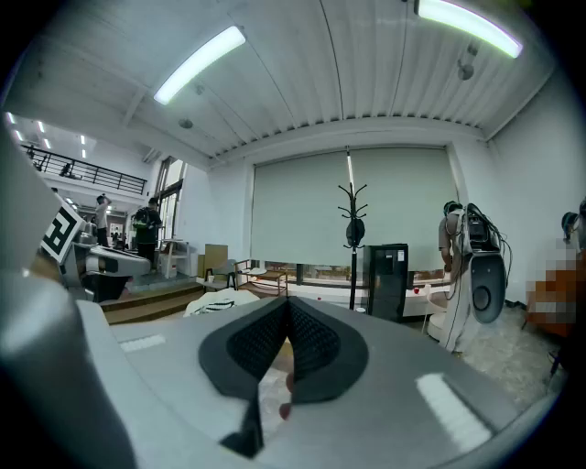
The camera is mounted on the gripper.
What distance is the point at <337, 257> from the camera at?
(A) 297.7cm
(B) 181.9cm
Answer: B
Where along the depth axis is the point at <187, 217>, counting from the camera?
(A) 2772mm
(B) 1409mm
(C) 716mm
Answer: A
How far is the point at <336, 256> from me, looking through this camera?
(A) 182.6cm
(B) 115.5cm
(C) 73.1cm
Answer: A
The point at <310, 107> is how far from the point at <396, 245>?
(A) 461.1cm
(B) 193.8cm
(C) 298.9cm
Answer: B
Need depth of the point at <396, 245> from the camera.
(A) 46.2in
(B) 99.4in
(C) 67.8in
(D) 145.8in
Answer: A
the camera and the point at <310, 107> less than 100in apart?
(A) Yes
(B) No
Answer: A
